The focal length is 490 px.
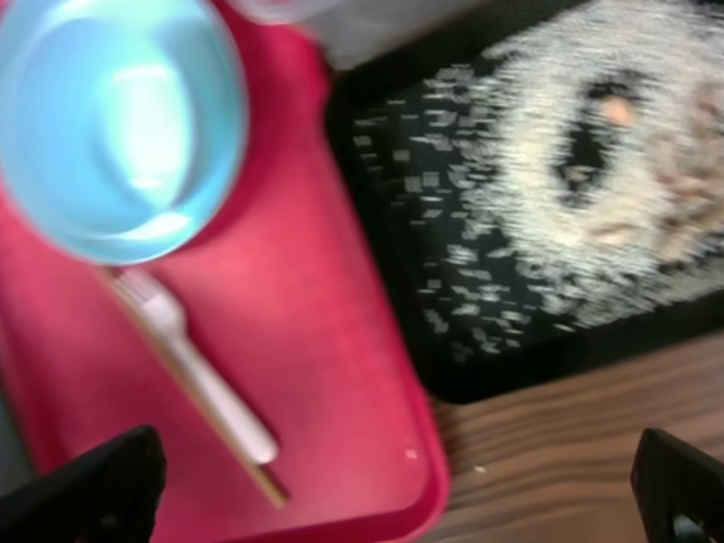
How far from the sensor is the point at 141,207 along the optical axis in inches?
13.04

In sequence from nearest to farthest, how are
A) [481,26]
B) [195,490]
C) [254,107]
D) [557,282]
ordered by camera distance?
1. [481,26]
2. [557,282]
3. [254,107]
4. [195,490]

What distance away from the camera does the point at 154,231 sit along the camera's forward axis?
0.323 metres

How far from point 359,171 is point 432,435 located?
0.536 ft

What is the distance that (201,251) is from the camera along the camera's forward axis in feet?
1.098

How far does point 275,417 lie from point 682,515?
292mm

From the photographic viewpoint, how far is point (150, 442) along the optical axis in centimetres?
9.4

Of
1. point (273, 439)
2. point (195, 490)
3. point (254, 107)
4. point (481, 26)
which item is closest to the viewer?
point (481, 26)

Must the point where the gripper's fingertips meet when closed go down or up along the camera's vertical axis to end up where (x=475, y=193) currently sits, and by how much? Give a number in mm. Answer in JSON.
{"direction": "up", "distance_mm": 79}

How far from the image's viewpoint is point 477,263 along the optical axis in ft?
0.933

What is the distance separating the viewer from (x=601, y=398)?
0.279 metres

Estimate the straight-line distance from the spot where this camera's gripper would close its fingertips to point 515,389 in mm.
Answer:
178

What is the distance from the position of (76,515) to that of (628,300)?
271 millimetres

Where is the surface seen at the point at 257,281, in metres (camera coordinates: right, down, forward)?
(-0.068, 0.006, 0.327)

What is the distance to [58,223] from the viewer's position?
13.27 inches

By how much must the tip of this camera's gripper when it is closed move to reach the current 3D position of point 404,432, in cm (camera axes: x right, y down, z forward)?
(2.1, 6.9, 22.1)

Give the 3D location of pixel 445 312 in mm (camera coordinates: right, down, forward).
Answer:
(51, 25, 294)

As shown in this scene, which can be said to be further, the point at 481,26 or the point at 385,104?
the point at 385,104

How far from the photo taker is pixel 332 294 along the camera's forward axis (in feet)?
1.029

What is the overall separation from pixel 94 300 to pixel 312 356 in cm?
16.8

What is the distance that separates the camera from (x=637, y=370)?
10.66 inches

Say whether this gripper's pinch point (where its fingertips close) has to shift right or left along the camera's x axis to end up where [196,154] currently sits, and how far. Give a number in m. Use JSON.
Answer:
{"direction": "left", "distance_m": 0.096}

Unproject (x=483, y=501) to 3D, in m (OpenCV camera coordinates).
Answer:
(0.078, 0.148, 0.309)

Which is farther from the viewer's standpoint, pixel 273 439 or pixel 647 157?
pixel 273 439

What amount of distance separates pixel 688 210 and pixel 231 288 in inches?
10.90

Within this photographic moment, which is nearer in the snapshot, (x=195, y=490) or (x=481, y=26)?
(x=481, y=26)
